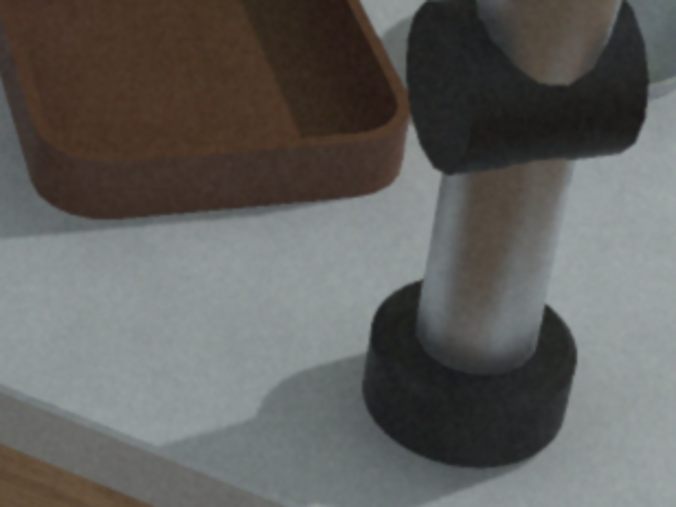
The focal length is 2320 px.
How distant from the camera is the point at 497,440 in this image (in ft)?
2.755

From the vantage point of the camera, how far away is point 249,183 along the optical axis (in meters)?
0.950

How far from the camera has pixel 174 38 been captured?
104.3cm

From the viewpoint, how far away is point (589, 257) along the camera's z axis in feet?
3.139

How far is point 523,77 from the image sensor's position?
2.472 feet

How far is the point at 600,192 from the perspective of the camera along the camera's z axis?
993 mm

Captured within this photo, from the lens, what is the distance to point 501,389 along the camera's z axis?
2.740 feet
